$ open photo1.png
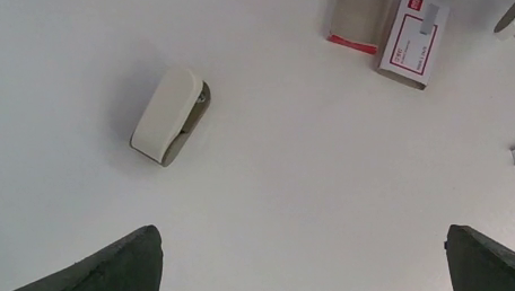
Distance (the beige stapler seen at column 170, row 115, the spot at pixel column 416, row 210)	185mm
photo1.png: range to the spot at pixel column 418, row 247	341mm
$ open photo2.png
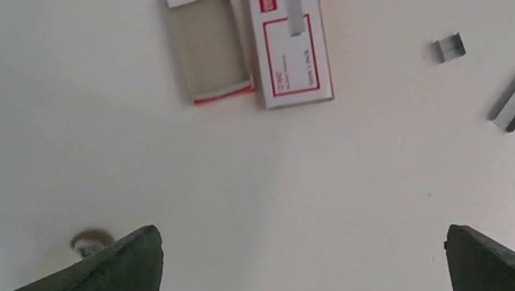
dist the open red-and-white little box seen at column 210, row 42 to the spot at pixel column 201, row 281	142mm
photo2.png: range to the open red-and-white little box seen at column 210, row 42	295mm
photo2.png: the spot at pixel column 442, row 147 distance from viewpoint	270mm
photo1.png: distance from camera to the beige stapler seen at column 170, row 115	314mm
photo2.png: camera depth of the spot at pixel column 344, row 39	282mm
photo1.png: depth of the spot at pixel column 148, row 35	365mm
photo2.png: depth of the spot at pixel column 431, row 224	269mm
